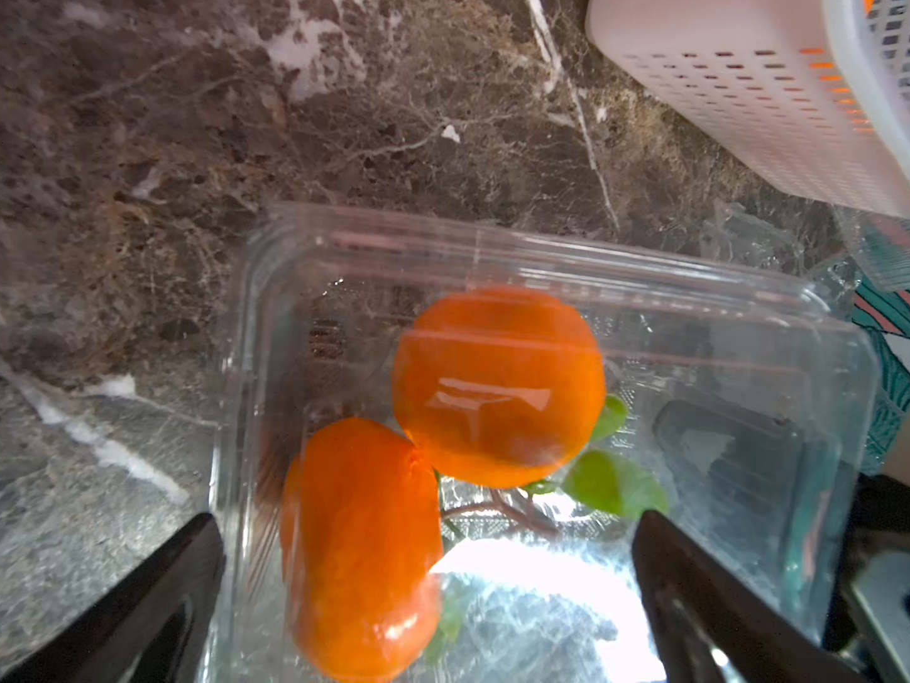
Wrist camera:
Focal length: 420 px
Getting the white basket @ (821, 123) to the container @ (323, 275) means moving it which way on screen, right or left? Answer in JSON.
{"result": "left"}

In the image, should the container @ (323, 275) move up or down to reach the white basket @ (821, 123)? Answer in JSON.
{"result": "up"}

